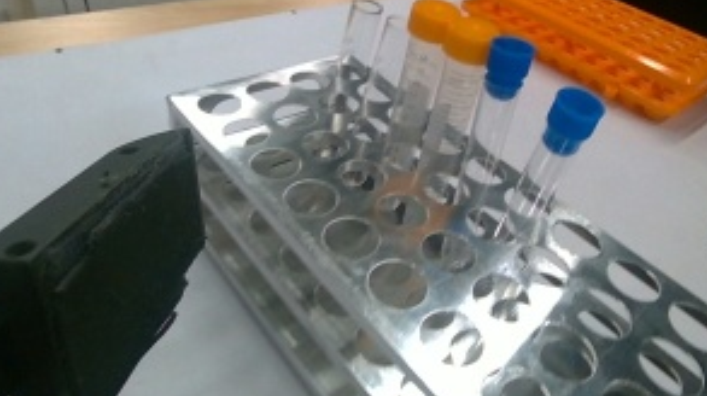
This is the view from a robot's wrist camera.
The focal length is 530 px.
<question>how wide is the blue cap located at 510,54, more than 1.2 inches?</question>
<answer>No</answer>
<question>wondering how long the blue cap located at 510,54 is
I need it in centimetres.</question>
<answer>2.2 centimetres or so.</answer>
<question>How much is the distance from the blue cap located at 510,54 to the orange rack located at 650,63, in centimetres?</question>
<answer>Just about 29.0 centimetres.</answer>
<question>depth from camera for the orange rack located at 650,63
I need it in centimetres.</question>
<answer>42.2 centimetres.</answer>
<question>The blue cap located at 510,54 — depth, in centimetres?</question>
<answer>Its depth is about 18.4 centimetres.</answer>
